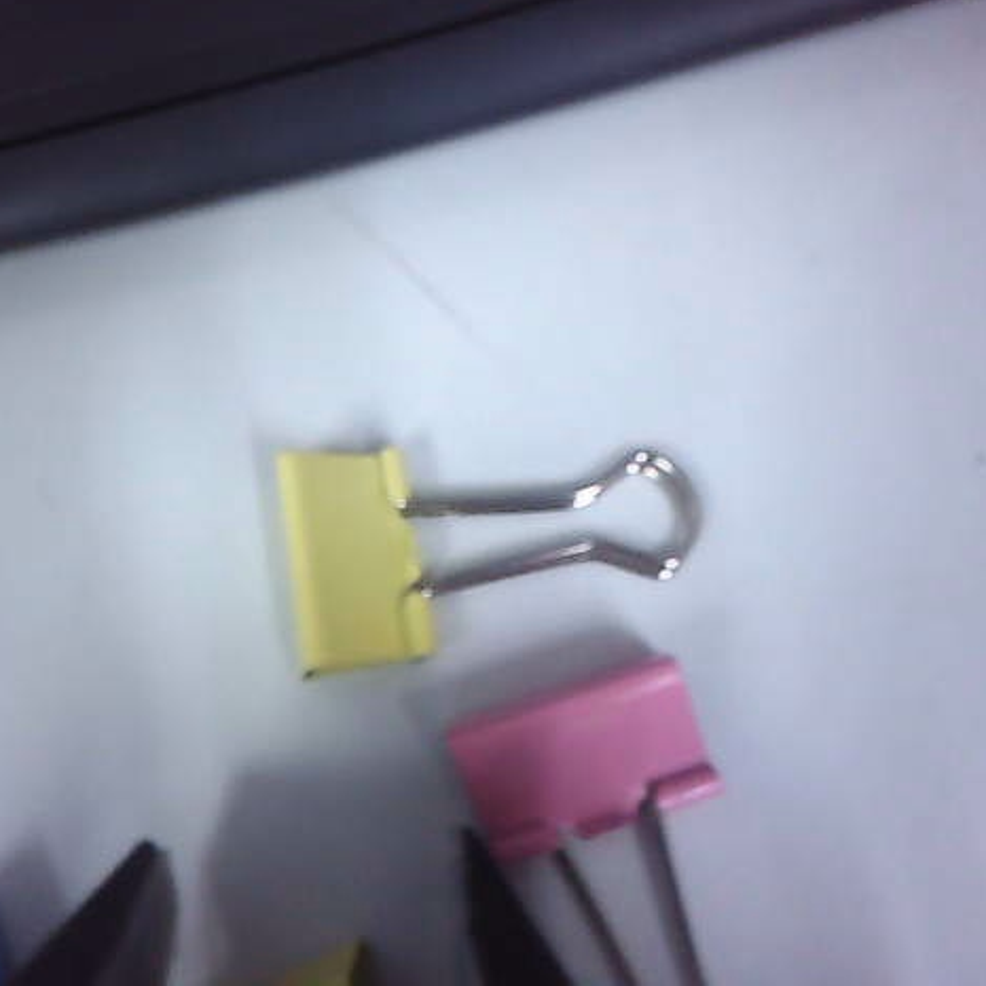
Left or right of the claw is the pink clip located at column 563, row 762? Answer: right
